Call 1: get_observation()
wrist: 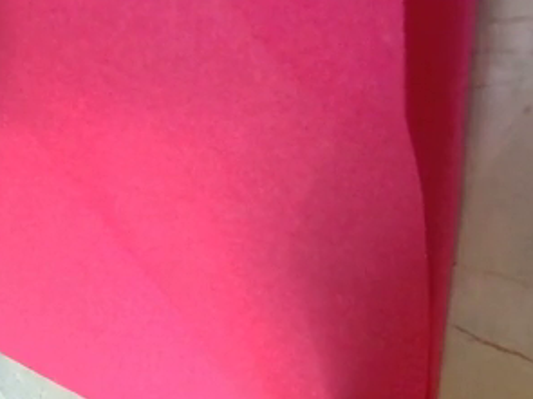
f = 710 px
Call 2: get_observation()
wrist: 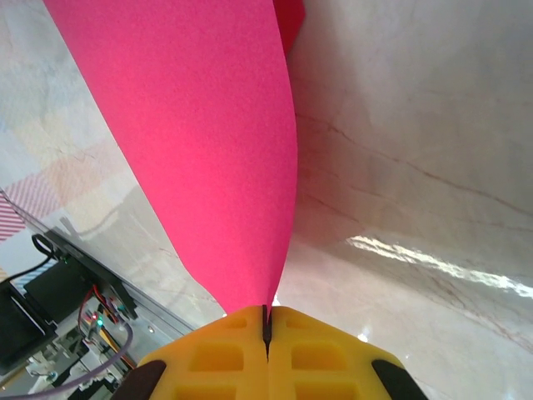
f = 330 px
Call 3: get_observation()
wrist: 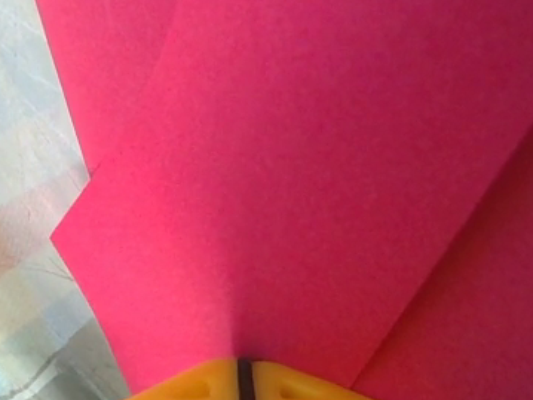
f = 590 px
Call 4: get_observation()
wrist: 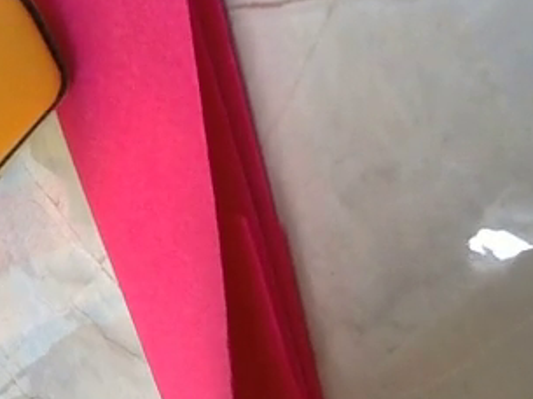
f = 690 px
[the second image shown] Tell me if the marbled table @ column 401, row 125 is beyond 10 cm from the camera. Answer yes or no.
No
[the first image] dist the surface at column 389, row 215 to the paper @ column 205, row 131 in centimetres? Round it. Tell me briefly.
About 2 cm, straight-line.
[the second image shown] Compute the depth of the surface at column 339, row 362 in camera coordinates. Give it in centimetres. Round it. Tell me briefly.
7 cm.
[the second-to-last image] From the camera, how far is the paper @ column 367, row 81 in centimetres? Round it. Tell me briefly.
About 5 cm from the camera.
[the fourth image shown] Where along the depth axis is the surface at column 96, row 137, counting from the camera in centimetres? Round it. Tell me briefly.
Roughly 9 cm.
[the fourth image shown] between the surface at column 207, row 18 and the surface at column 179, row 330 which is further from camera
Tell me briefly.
I think the surface at column 179, row 330.
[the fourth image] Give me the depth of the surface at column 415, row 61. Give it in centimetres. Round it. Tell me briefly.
The surface at column 415, row 61 sits about 6 cm away.
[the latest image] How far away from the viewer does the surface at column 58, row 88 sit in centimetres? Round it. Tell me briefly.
I'd say 9 cm.
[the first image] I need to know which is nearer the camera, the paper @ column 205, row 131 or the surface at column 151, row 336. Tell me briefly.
Pretty sure it's the paper @ column 205, row 131.
